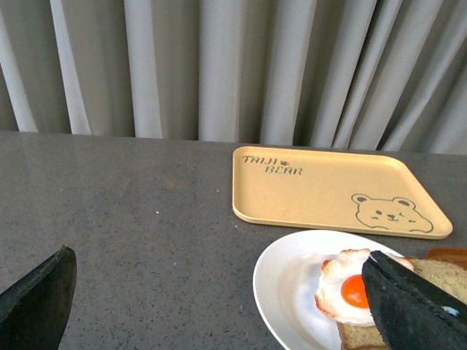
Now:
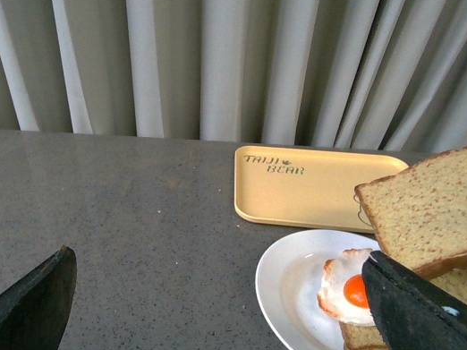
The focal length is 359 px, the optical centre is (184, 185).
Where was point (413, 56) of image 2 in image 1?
[411, 57]
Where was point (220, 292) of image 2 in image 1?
[218, 292]
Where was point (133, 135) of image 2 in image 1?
[132, 136]
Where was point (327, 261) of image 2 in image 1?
[325, 262]
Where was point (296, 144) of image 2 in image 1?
[294, 144]
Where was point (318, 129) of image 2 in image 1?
[317, 129]
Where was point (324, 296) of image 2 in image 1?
[321, 297]
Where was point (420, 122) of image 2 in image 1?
[418, 122]
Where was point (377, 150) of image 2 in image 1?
[376, 151]
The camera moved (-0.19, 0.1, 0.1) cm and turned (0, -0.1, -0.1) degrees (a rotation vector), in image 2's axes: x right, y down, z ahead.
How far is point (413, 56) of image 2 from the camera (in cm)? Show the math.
Same point in image 1: (411, 57)
Lens distortion: small
Corrected for the turn = (411, 57) rotated by (0, 0.1, 0.1) degrees = (412, 57)
Disparity in x = 412 - 413 = -1 px, too small to triangulate
Depth ≈ 58.2 cm
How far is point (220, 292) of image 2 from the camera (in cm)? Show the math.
Same point in image 1: (218, 292)
Lens distortion: small
Corrected for the turn = (218, 292) rotated by (0, 0.1, 0.1) degrees = (218, 292)
Disparity in x = 218 - 220 = -2 px, too small to triangulate
Depth ≈ 40.0 cm
